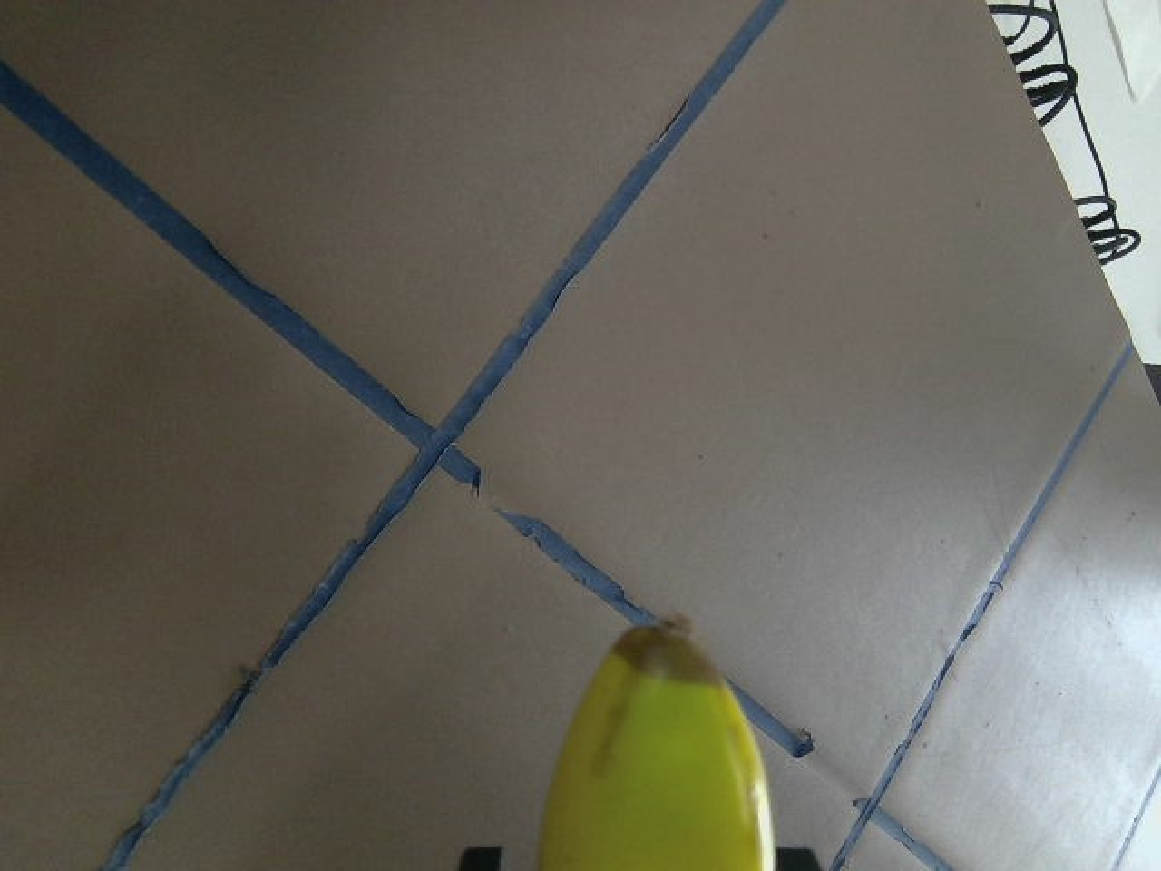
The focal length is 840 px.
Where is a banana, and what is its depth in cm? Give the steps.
Pixel: (659, 784)
Edges: (565, 744), (755, 744)
Size in pixels = 755 - 565 = 190 px
Physical size: about 3.6 cm
Depth = focal length * physical size / size in pixels = 840 * 3.6 / 190 = 15.9 cm
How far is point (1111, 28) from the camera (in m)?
0.727
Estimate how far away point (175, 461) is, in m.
0.288
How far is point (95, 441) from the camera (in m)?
0.275
